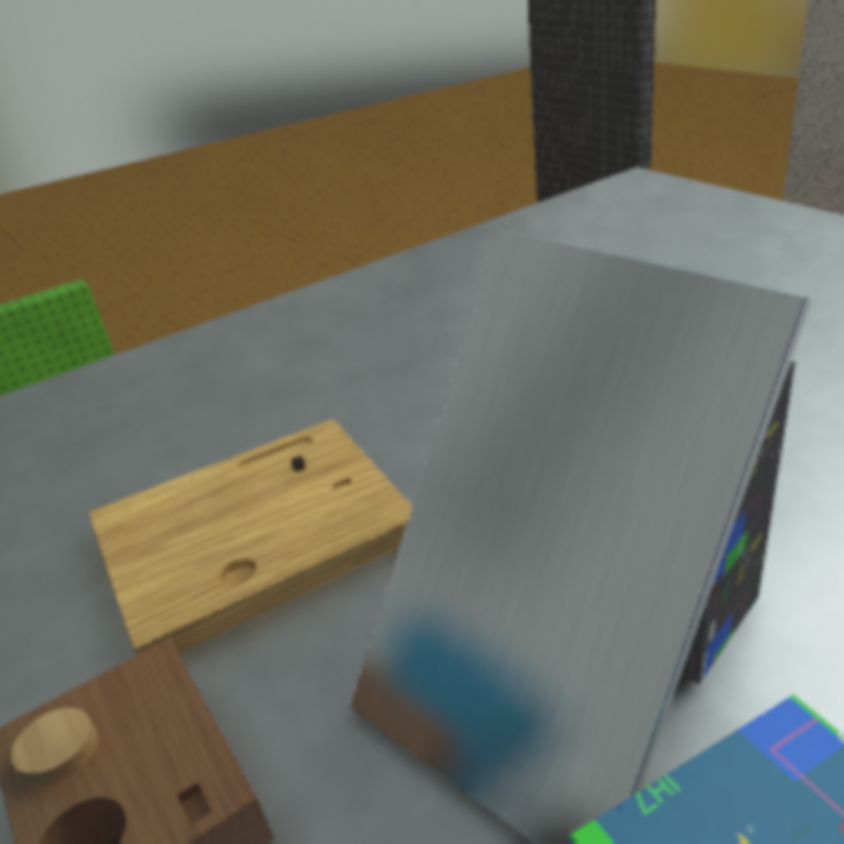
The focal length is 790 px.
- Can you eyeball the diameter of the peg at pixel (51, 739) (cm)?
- Approx. 3cm.
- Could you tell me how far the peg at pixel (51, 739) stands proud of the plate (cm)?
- Approx. 1cm.
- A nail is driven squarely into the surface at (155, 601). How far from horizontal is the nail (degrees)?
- Approx. 90°.
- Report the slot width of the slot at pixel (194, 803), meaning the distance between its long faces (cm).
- Approx. 1cm.
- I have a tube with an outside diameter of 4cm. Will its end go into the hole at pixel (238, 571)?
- No.
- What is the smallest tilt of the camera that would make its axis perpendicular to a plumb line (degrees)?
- Approx. 33°.
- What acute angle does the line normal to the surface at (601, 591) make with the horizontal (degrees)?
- Approx. 36°.
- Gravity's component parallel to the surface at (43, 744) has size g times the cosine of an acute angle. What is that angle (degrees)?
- Approx. 90°.
